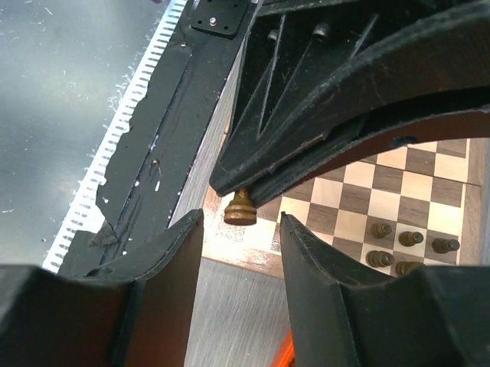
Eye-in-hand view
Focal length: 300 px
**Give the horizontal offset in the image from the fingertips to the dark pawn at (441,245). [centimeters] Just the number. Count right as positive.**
19.4

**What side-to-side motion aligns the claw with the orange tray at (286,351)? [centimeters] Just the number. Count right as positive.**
3.9

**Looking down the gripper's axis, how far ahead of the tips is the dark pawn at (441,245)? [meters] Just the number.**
0.059

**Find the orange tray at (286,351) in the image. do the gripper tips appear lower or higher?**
higher

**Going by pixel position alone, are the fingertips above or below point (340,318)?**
above

